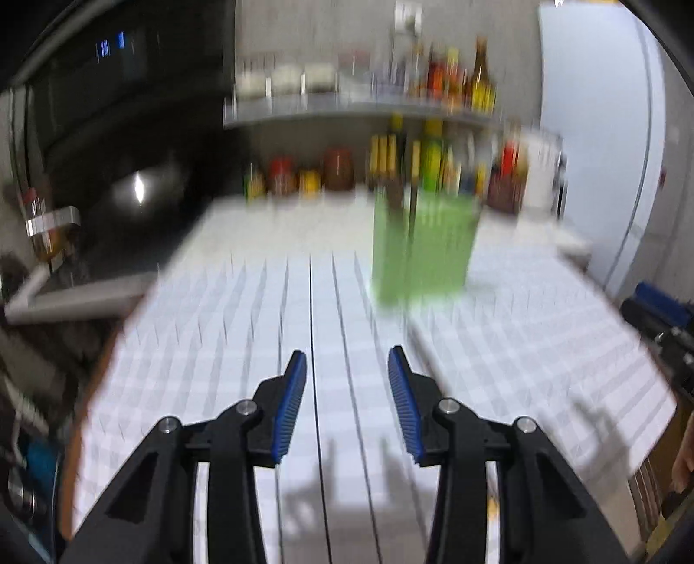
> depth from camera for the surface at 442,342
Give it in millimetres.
Roughly 326 millimetres from the viewpoint.
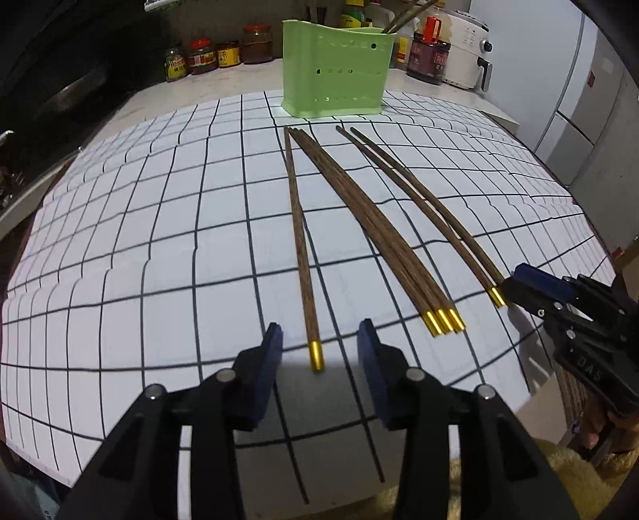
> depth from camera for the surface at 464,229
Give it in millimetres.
Roughly 180 millimetres from the viewpoint.
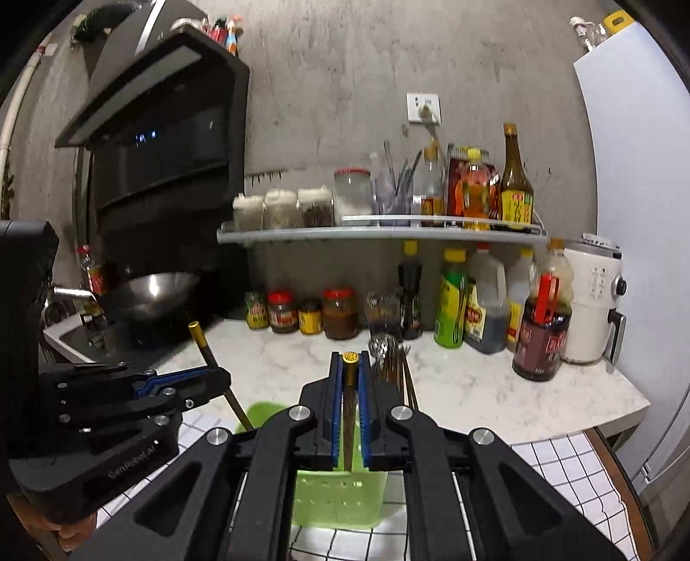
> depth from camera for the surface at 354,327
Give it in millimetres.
Roughly 696 millimetres from the viewpoint.
